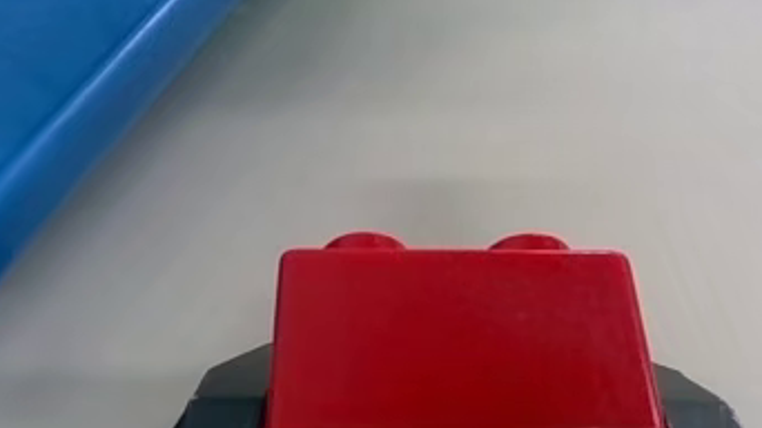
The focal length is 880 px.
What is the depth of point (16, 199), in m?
0.08
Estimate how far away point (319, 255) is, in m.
0.08
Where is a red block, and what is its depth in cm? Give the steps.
Pixel: (464, 400)
Endpoints: (270, 401), (658, 401)
Apparent span = 658 - 270 = 388 px
Physical span: about 3.2 cm
Depth = focal length * physical span / apparent span = 880 * 3.2 / 388 = 7.3 cm
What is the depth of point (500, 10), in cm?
14.3
